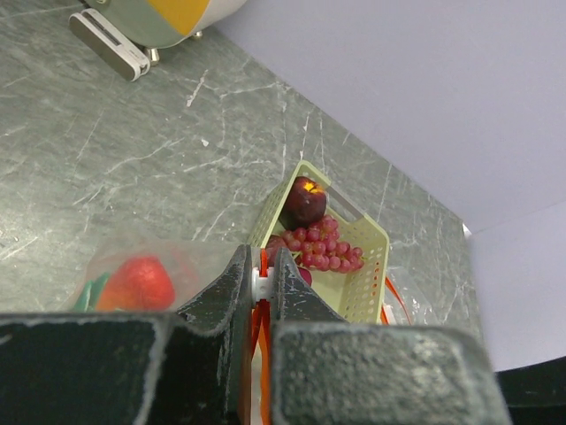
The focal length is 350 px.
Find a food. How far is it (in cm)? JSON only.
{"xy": [305, 204], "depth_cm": 49.3}
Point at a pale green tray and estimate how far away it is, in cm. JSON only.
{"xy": [355, 294], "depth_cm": 54.8}
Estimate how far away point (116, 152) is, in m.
0.433
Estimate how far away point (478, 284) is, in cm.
94.2
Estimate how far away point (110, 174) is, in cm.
41.7
